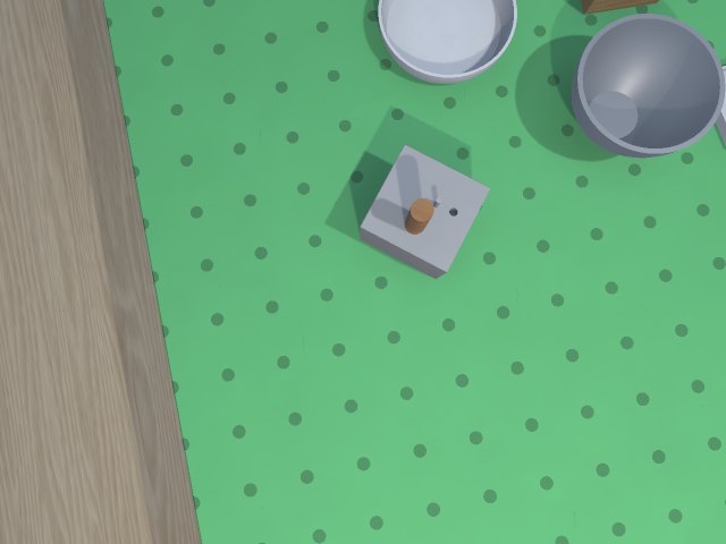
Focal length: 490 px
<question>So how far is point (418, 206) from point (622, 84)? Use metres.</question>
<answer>0.264 meters</answer>
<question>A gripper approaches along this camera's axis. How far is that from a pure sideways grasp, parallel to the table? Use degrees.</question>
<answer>84 deg</answer>
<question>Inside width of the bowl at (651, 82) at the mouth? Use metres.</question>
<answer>0.109 meters</answer>
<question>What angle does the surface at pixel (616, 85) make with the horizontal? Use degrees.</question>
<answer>45 deg</answer>
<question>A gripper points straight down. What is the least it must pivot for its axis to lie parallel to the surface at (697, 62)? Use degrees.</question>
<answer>13 deg</answer>
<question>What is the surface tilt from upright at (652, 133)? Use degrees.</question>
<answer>38 deg</answer>
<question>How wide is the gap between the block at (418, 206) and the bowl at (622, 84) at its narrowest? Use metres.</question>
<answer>0.096 meters</answer>
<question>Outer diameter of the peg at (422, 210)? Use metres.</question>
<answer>0.016 meters</answer>
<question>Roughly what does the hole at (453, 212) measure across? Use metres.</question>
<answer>0.007 meters</answer>
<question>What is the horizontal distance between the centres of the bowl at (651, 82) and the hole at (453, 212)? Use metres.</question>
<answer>0.191 meters</answer>
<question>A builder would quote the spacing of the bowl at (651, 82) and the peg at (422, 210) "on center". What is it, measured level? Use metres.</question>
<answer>0.222 meters</answer>
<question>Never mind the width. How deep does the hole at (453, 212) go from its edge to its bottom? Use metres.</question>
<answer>0.010 meters</answer>
